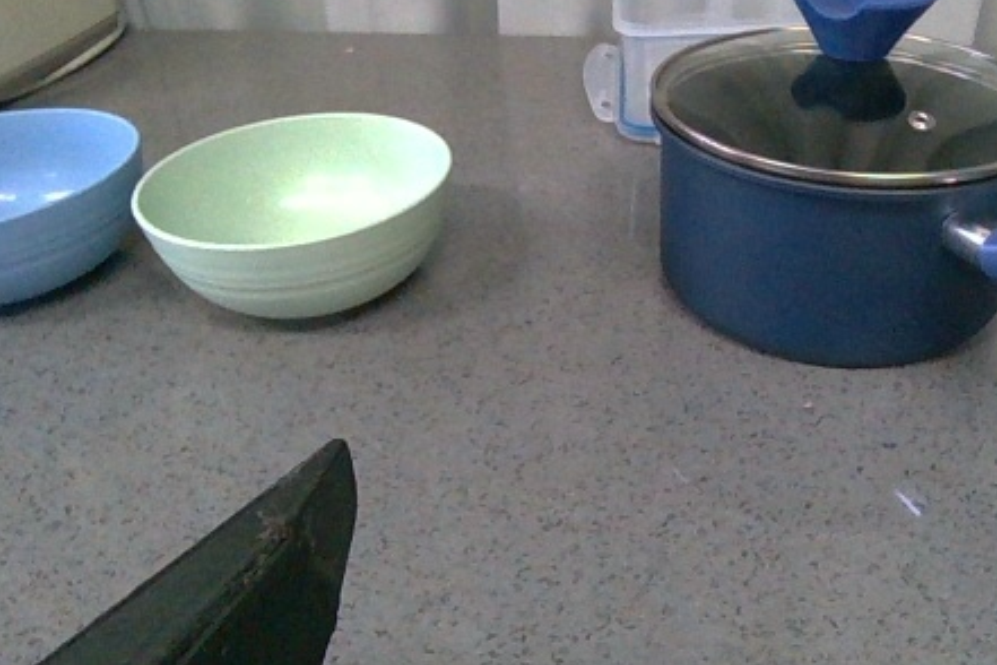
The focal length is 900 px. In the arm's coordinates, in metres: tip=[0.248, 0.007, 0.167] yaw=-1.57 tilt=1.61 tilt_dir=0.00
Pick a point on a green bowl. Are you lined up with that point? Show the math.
Green bowl: pixel (283, 218)
Where the gripper would land if it went straight down: below the picture
Offset right in the picture: about -0.185 m
Offset up in the picture: about 0.323 m
Picture right, in the arm's axes = (cos(yaw), sin(yaw)) = (cos(-1.57), sin(-1.57)) = (0.001, -1.000)
Picture up, in the arm's axes = (-sin(yaw), cos(yaw)) = (1.000, 0.001)
Move = offset right * picture right + offset up * picture up = -0.185 * (0.001, -1.000) + 0.323 * (1.000, 0.001) = (0.323, 0.185) m
Target = tip + move = (0.248, 0.007) + (0.323, 0.185) = (0.571, 0.192) m
Length of the move = sqrt(0.323^2 + 0.185^2) = 0.372 m
Lined up (within 0.02 m)? 0.372 >= 0.02, so no
